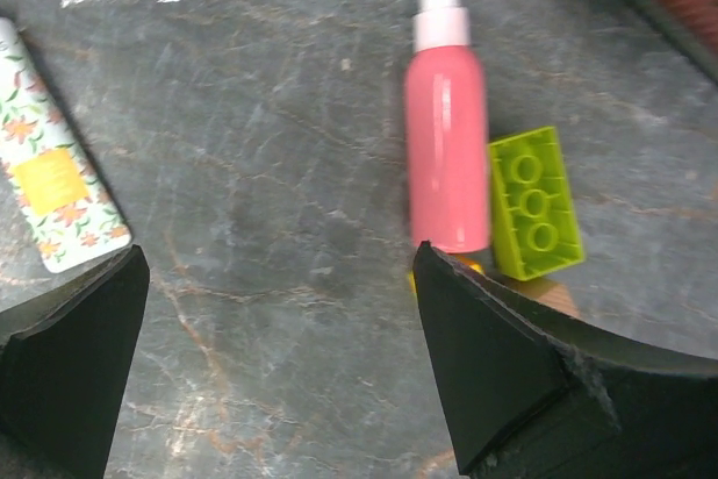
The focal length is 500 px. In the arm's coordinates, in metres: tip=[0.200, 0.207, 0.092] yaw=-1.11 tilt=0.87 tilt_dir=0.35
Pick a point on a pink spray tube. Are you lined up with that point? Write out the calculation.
Pink spray tube: at (443, 83)
Where the gripper would land, going straight down: (259, 234)
Offset right in the picture: about 0.075 m
Offset up in the picture: about 0.065 m
Picture right, in the arm's axes = (cos(yaw), sin(yaw)) = (cos(-1.11), sin(-1.11)) = (0.445, -0.896)
Picture up, in the arm's axes = (-sin(yaw), cos(yaw)) = (0.896, 0.445)
Move = offset right * picture right + offset up * picture up = 0.075 * (0.445, -0.896) + 0.065 * (0.896, 0.445) = (0.092, -0.038) m
New position = tip + move = (0.200, 0.207) + (0.092, -0.038) = (0.292, 0.169) m
Distance to move = sqrt(0.092^2 + (-0.038)^2) = 0.100 m
Lined up (within 0.02 m)? 0.100 >= 0.02, so no
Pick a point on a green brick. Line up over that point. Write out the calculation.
Green brick: at (536, 226)
Where the gripper would land, going straight down: (259, 234)
Offset right in the picture: about 0.123 m
Offset up in the picture: about 0.004 m
Picture right, in the arm's axes = (cos(yaw), sin(yaw)) = (cos(-1.11), sin(-1.11)) = (0.445, -0.896)
Picture up, in the arm's axes = (-sin(yaw), cos(yaw)) = (0.896, 0.445)
Move = offset right * picture right + offset up * picture up = 0.123 * (0.445, -0.896) + 0.004 * (0.896, 0.445) = (0.058, -0.108) m
New position = tip + move = (0.200, 0.207) + (0.058, -0.108) = (0.258, 0.099) m
Distance to move = sqrt(0.058^2 + (-0.108)^2) = 0.123 m
Lined up to begin with (within 0.02 m)? 0.123 >= 0.02, so no
